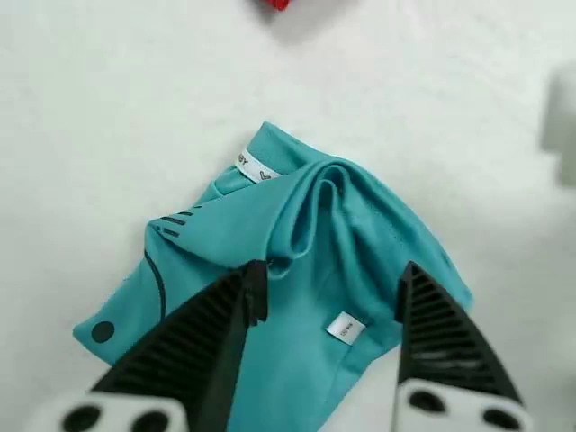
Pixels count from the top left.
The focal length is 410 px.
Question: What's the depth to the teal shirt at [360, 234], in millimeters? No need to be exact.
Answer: approx. 211 mm

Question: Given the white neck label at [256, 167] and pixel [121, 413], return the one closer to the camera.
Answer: pixel [121, 413]

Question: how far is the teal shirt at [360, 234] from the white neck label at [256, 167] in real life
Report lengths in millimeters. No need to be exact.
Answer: approx. 69 mm

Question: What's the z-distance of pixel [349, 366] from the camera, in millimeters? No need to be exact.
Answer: approx. 225 mm

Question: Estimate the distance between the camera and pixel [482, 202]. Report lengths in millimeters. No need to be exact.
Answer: approx. 240 mm

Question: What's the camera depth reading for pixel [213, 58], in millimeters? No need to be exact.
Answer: approx. 255 mm

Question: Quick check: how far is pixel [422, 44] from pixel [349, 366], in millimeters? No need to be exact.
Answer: approx. 191 mm

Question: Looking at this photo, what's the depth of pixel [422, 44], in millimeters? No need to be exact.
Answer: approx. 241 mm

